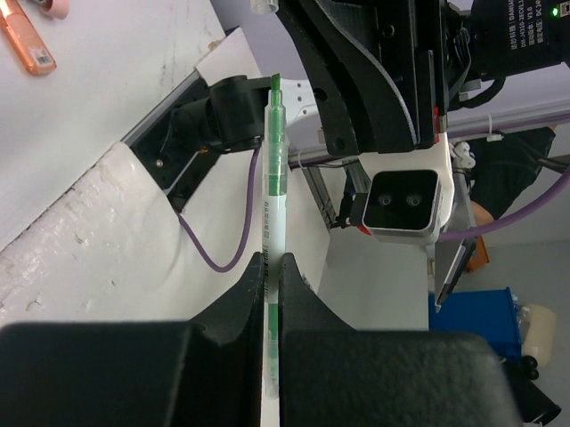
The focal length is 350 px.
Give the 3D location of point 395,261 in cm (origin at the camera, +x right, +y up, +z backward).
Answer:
(81.0, -35.5, -266.9)

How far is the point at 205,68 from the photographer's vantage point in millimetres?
561

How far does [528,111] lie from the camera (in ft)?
2.048

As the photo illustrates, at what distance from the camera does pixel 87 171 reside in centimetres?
36.3

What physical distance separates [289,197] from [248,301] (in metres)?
0.721

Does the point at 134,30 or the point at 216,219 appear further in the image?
the point at 216,219

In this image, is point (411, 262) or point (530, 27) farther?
point (411, 262)

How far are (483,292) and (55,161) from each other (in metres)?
2.538

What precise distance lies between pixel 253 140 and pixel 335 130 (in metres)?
0.242

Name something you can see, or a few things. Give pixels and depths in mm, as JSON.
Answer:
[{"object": "thin green pen", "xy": [272, 178], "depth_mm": 135}]

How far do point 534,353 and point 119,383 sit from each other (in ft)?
8.309

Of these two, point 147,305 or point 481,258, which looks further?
point 481,258

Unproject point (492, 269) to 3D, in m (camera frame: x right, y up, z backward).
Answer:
(1.495, -0.393, -2.543)

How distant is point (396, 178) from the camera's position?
0.221 meters

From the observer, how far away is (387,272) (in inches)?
104.04

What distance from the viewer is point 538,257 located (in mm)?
2433

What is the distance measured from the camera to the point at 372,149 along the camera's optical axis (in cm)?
20.7

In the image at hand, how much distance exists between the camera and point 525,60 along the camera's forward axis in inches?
8.33
